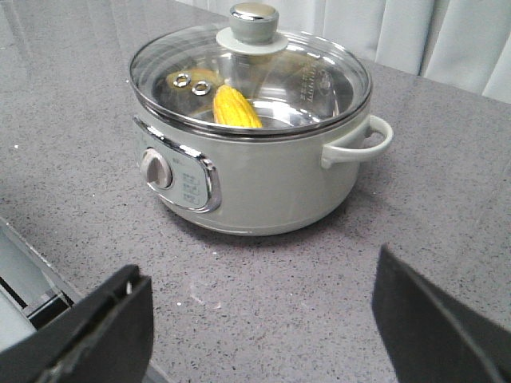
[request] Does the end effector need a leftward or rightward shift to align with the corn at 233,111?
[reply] left
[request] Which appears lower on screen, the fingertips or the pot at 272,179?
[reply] the fingertips
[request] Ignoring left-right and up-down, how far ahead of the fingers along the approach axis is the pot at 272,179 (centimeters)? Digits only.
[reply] 22.1
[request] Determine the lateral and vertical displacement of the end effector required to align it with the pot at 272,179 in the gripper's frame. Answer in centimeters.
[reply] right 1.2, down 4.6
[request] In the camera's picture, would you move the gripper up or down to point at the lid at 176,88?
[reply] up
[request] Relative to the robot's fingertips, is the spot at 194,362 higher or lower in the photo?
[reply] lower
